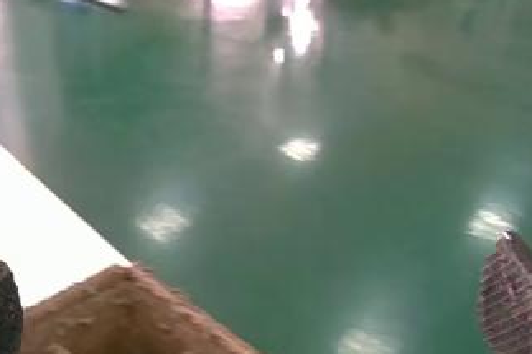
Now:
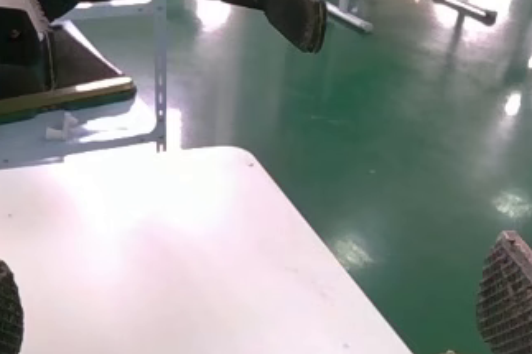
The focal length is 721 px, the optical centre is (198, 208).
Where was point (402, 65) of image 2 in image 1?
[164, 35]
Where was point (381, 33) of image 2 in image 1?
[137, 8]
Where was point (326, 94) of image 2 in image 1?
[94, 76]
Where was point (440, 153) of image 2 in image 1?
[206, 111]
